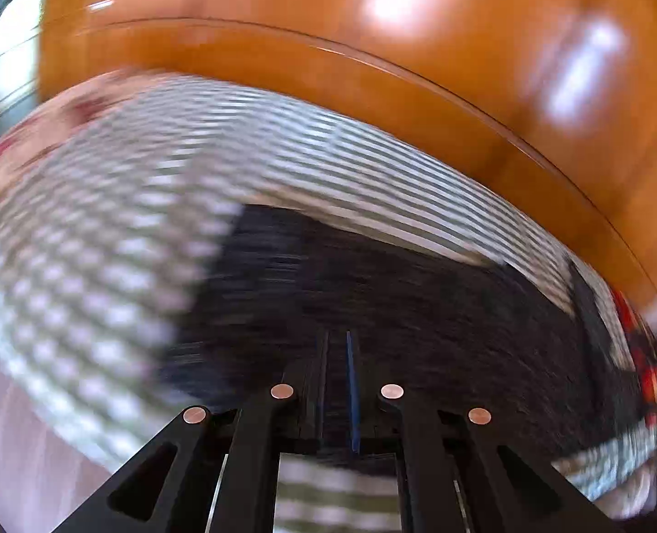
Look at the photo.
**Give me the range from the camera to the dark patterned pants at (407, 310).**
Looks like 25.1 centimeters.

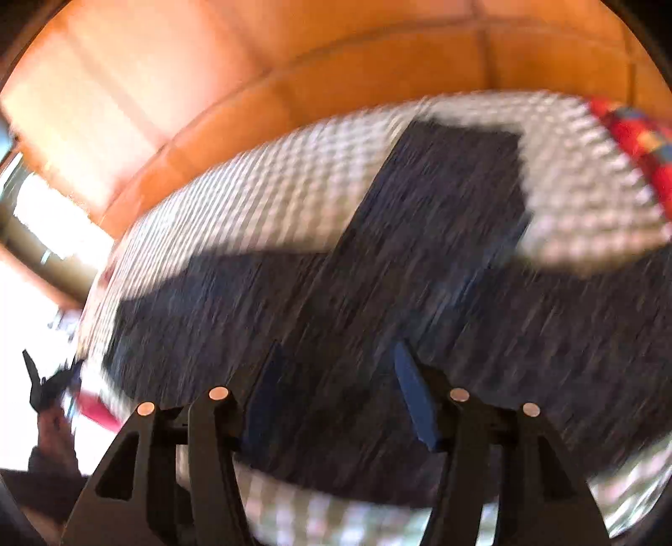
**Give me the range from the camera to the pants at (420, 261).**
Looks like 19.6 centimeters.

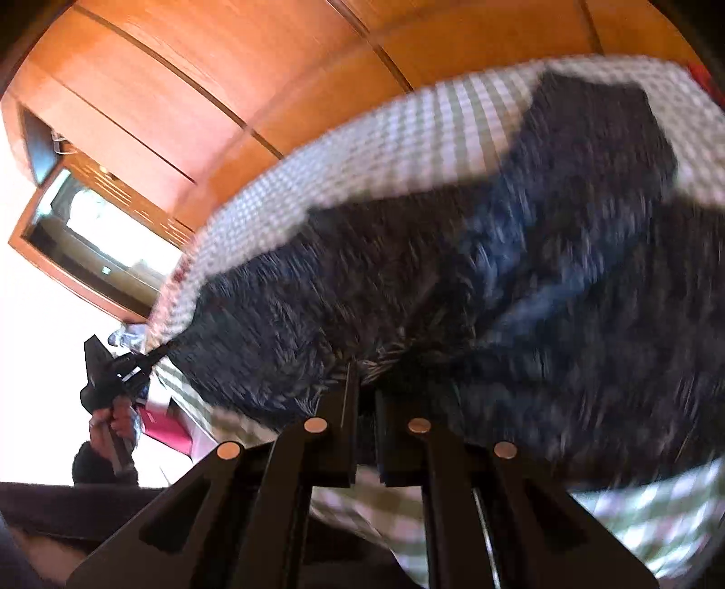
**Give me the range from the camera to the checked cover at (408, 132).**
Looks like 31.5 centimeters.

